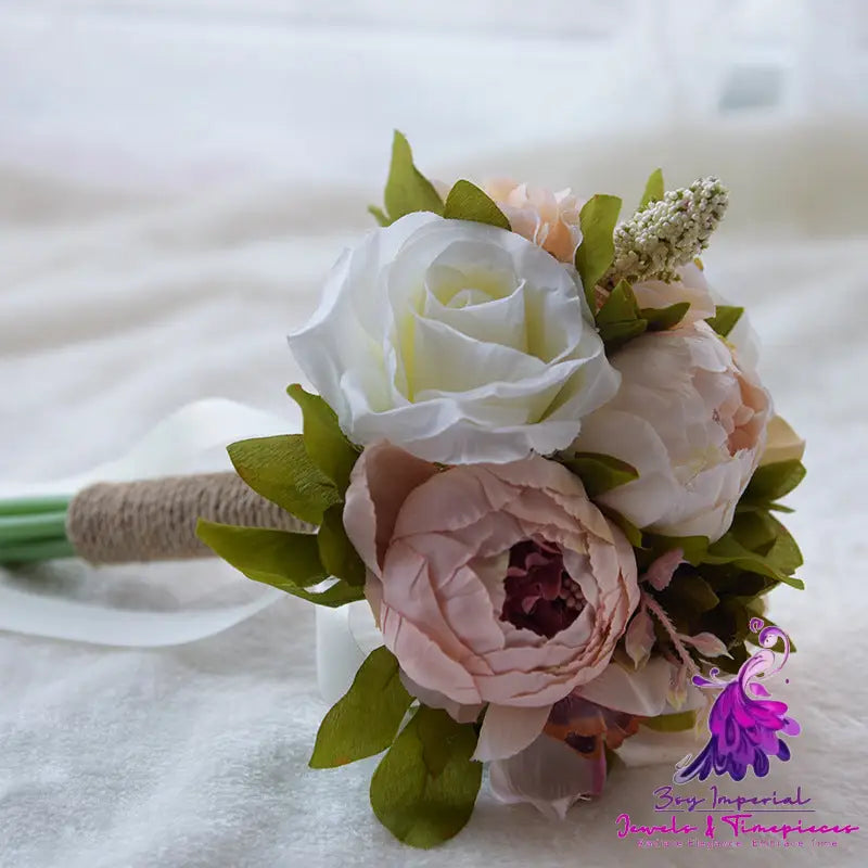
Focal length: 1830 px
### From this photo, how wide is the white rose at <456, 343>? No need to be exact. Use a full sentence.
The white rose at <456, 343> is approximately 9 centimetres in width.

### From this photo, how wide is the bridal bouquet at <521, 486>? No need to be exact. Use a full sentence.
The bridal bouquet at <521, 486> is approximately 19 centimetres in width.

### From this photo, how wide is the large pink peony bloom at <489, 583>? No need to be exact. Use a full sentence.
The large pink peony bloom at <489, 583> is approximately 9 centimetres in width.

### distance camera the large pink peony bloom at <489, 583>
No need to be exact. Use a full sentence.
The large pink peony bloom at <489, 583> lies at roughly 53 centimetres from the camera.

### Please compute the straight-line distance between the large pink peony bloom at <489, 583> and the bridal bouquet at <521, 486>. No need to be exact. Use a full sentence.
The Euclidean distance from the large pink peony bloom at <489, 583> to the bridal bouquet at <521, 486> measures 3 centimetres.

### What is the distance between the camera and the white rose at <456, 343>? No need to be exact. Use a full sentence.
The estimated depth of the white rose at <456, 343> from the camera is 52 centimetres.

